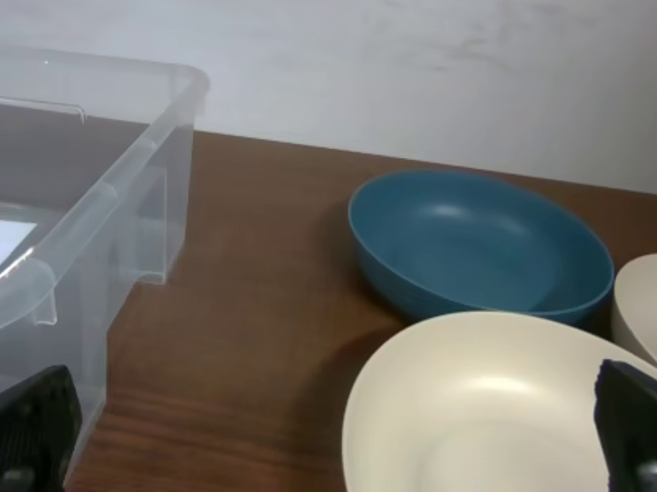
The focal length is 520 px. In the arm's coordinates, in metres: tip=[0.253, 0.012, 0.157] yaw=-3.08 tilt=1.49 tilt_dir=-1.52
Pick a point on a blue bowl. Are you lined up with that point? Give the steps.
Blue bowl: at (472, 246)
Going straight down, the gripper lands: below the image
Gap right in the image ≈ 0.142 m
Gap up in the image ≈ 0.301 m
Image right, in the arm's axes = (cos(yaw), sin(yaw)) = (cos(-3.08), sin(-3.08)) = (-0.998, -0.062)
Image up, in the arm's axes = (-sin(yaw), cos(yaw)) = (0.062, -0.998)
Move = gap right × image right + gap up × image up = 0.142 × (-0.998, -0.062) + 0.301 × (0.062, -0.998) = (-0.123, -0.309) m
Target = tip + move = (0.253, 0.012) + (-0.123, -0.309) = (0.130, -0.297) m
Distance to move = √((-0.123)² + (-0.309)²) = 0.333 m
Lined up (within 0.02 m)? 0.333 ≥ 0.02, so no
